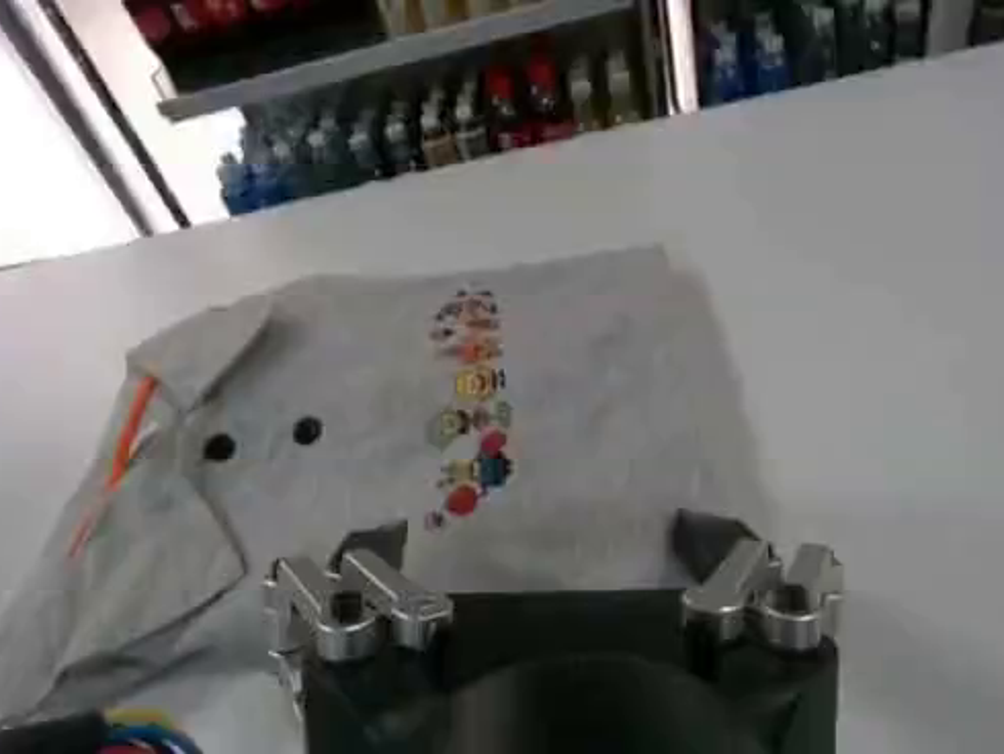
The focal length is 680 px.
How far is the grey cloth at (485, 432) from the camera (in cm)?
32.3
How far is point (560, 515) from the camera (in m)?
0.261
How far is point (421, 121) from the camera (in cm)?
128.6
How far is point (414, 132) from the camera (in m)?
1.309
